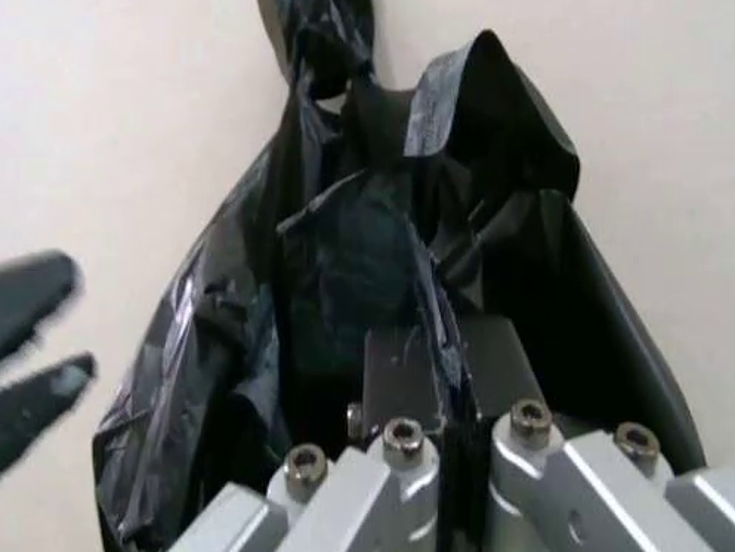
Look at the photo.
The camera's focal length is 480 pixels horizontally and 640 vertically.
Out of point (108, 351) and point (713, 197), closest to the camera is point (713, 197).
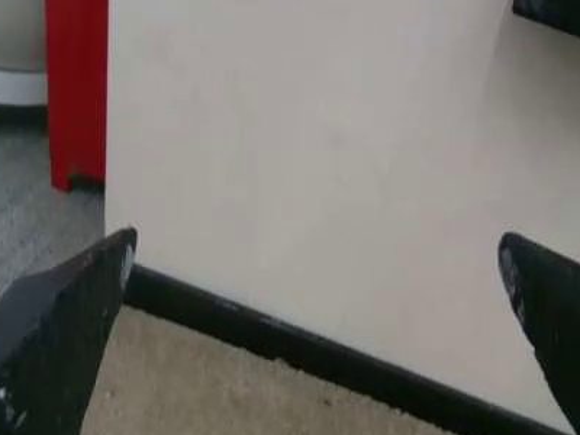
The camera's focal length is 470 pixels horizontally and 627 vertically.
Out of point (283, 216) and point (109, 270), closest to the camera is point (109, 270).
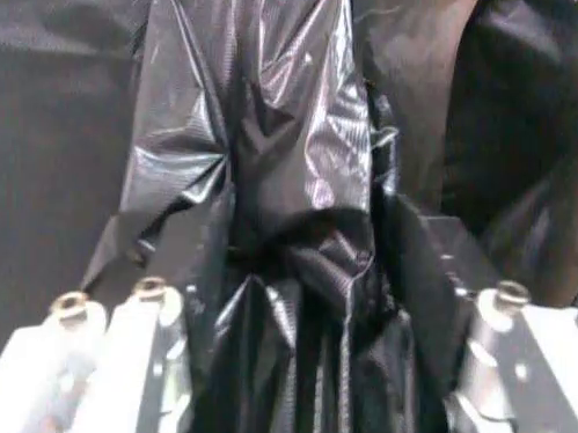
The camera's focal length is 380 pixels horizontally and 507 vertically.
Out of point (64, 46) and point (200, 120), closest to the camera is point (200, 120).
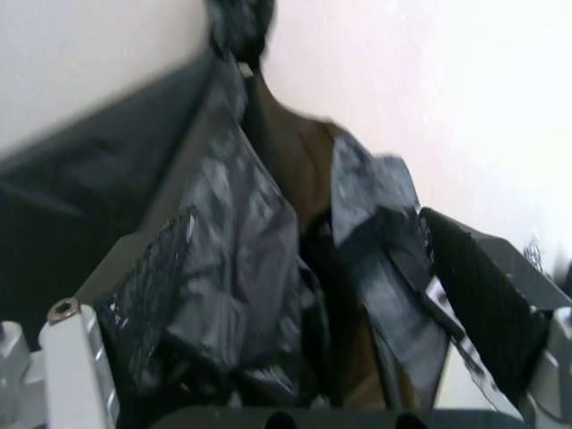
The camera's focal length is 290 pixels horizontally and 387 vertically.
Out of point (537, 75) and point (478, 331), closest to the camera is point (478, 331).
